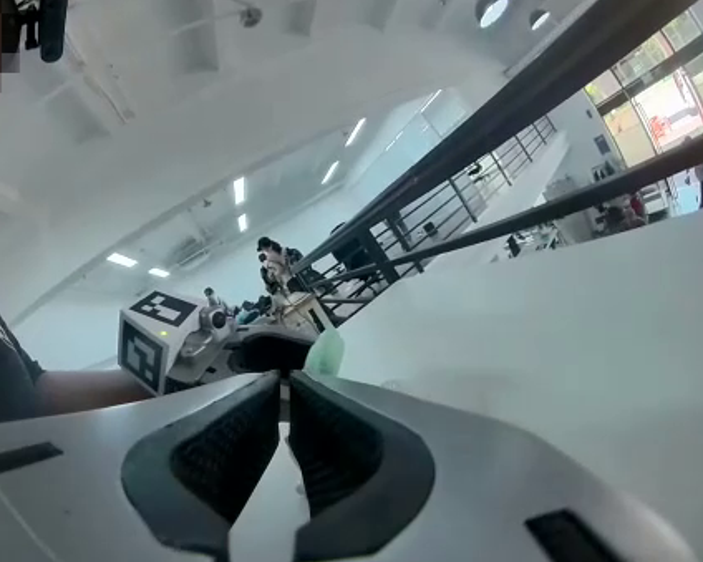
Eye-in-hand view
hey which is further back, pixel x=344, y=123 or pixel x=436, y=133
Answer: pixel x=436, y=133
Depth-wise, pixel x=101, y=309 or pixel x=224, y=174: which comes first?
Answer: pixel x=224, y=174
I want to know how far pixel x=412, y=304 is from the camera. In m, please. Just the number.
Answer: 0.6
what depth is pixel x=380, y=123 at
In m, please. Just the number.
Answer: 5.2
